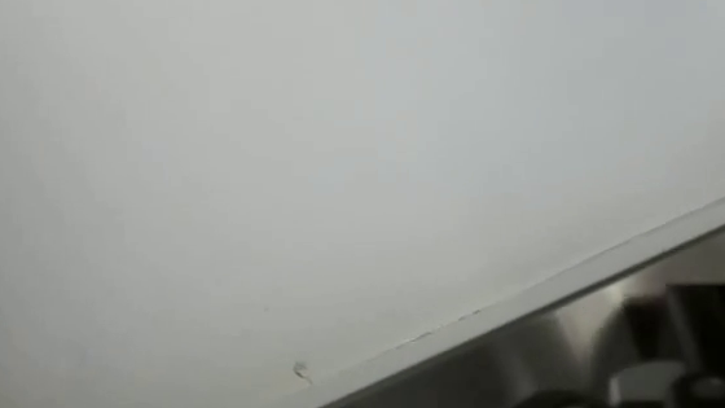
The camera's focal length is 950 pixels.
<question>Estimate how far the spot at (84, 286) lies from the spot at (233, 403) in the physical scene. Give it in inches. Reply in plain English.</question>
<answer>approx 4.6 inches</answer>
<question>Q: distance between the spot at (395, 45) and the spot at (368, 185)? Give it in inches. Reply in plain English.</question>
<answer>Straight line: 3.8 inches.</answer>
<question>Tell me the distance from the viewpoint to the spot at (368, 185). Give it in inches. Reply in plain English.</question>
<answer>24.9 inches from the camera.</answer>
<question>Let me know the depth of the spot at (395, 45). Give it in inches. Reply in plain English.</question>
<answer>That's 25.3 inches.</answer>
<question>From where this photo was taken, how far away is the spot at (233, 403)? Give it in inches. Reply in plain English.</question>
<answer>Maybe 24.3 inches.</answer>
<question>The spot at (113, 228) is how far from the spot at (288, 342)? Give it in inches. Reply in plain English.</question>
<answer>Looks like 5.1 inches.</answer>
